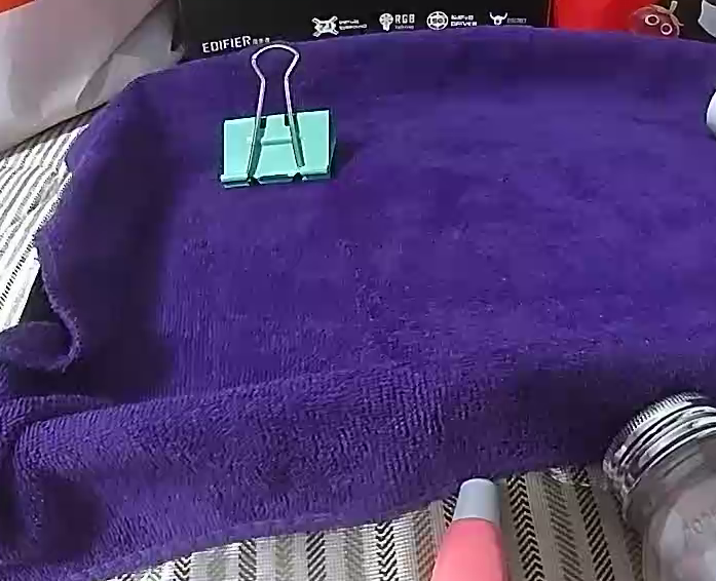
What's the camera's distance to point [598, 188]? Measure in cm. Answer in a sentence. Relative to the camera, point [598, 188] sits at a depth of 22.6 centimeters.
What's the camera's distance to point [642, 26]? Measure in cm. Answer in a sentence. Relative to the camera, point [642, 26] sits at a depth of 32.5 centimeters.
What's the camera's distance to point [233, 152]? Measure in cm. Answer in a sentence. Relative to the camera, point [233, 152] sits at a depth of 24.1 centimeters.
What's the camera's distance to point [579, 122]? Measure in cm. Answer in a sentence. Relative to the camera, point [579, 122] sits at a depth of 26.8 centimeters.
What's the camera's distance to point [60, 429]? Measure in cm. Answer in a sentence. Relative to the camera, point [60, 429] sits at a depth of 11.8 centimeters.
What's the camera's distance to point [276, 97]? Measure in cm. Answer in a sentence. Relative to the camera, point [276, 97] sits at a depth of 27.5 centimeters.
